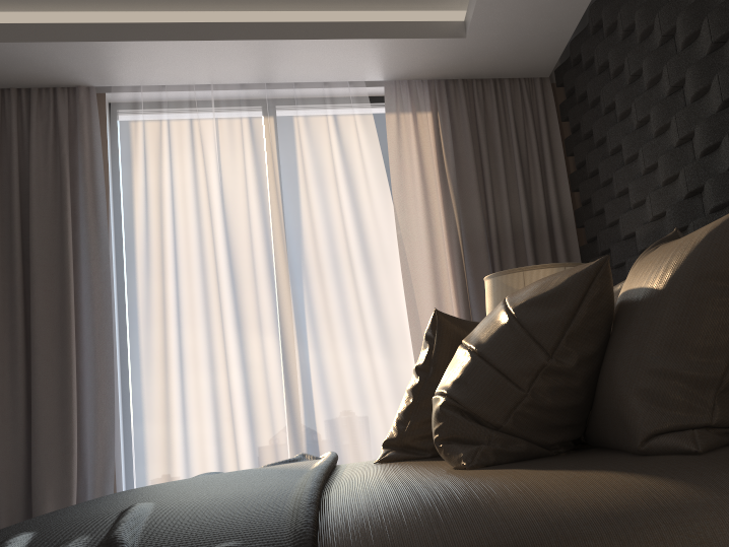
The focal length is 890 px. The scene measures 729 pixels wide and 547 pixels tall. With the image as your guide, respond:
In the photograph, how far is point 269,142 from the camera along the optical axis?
15.3 ft

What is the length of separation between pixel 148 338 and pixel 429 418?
7.87 feet

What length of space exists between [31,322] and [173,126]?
1.18 m

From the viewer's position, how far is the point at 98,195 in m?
4.47

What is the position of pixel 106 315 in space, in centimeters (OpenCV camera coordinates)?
(-123, 20, 435)

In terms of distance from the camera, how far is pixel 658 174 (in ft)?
11.5

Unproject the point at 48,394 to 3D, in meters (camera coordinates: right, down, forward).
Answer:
(-1.43, 0.55, 4.17)

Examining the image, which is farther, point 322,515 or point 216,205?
point 216,205

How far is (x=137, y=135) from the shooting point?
4.60 m

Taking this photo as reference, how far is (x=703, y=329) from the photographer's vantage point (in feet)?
5.34

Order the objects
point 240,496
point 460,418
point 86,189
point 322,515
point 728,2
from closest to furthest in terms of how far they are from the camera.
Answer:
1. point 322,515
2. point 240,496
3. point 460,418
4. point 728,2
5. point 86,189

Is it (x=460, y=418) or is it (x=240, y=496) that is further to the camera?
(x=460, y=418)

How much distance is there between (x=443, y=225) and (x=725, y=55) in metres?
2.18

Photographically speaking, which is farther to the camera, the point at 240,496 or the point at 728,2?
the point at 728,2

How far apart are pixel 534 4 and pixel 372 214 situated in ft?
4.48

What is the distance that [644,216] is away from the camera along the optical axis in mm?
3722

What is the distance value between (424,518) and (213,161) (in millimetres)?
3579

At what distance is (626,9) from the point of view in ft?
11.7

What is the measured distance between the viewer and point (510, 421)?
1844 millimetres

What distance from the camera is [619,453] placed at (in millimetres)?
1743

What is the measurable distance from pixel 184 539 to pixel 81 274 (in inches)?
130

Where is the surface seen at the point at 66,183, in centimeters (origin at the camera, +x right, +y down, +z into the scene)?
(-144, -44, 440)

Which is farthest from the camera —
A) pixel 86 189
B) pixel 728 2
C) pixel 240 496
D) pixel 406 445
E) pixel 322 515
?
pixel 86 189
